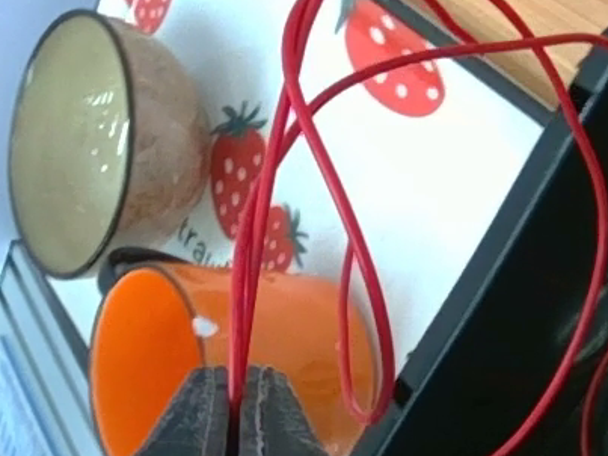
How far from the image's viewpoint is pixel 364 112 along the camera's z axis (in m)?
0.402

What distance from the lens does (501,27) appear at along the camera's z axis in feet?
1.164

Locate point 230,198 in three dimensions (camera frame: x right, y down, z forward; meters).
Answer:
(-0.037, -0.014, 0.472)

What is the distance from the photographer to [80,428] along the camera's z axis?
0.586m

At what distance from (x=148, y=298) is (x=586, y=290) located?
0.179 m

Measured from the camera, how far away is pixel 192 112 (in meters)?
0.452

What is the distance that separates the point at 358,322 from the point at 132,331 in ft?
0.304

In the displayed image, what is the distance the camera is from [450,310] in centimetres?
25.7

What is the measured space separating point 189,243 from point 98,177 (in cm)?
6.0

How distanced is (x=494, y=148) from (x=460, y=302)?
0.349 ft

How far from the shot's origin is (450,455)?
283 mm

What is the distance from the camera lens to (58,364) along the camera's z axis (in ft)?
2.021

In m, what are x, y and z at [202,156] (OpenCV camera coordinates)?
(-0.049, -0.034, 0.462)

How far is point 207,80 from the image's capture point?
1.607 ft

